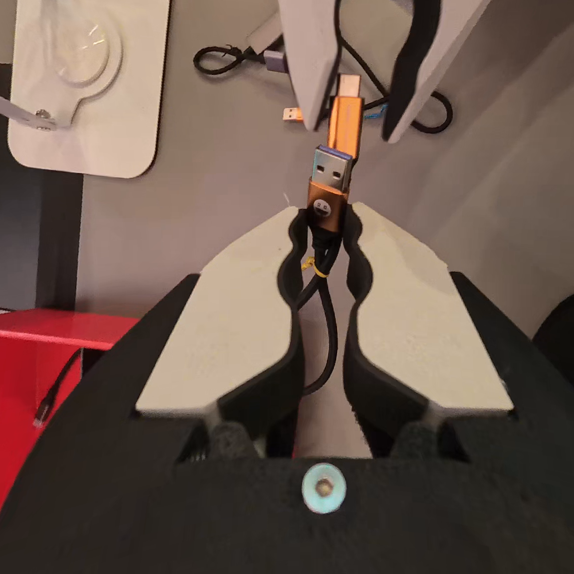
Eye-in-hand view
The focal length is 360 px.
**How far does the camera sit from the surface at (x=258, y=174)? Write numbers in words.**
Thirty-two centimetres

**How far does the camera sit from the surface at (x=463, y=108)? Write numbers in words.**
Twenty-six centimetres

**How far does the camera sit from the surface at (x=322, y=154)? Write numbers in words.**
Eleven centimetres

**How far does the camera sit from the surface at (x=131, y=360)? Write numbers in words.**
Eight centimetres

**How far does the camera sit from the surface at (x=199, y=354)? Write numbers in words.**
Eight centimetres

**How far does the camera sit from the surface at (x=334, y=404)? Write numbers in words.**
Thirty-three centimetres

**In this image, is the surface at (x=566, y=210) over 60 centimetres away from the camera? True or false?**
False

